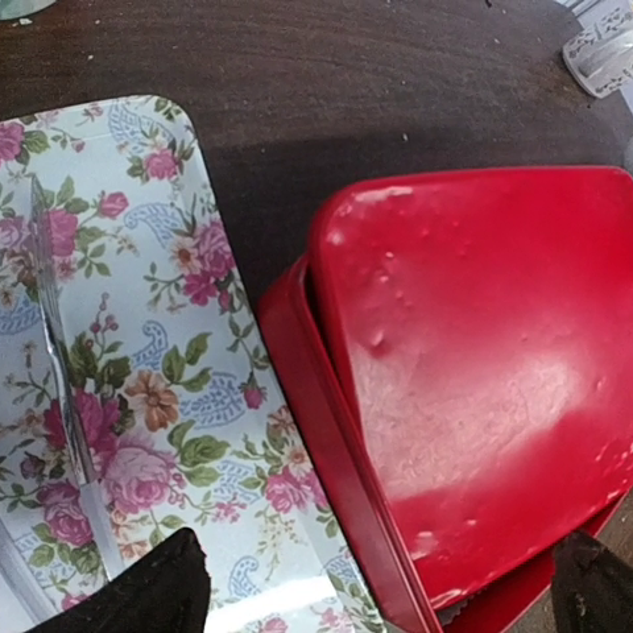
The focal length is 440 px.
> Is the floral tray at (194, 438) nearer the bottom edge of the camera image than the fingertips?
no
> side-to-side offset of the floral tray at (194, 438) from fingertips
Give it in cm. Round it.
8 centimeters left
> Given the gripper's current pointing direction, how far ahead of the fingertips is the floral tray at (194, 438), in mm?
71 millimeters
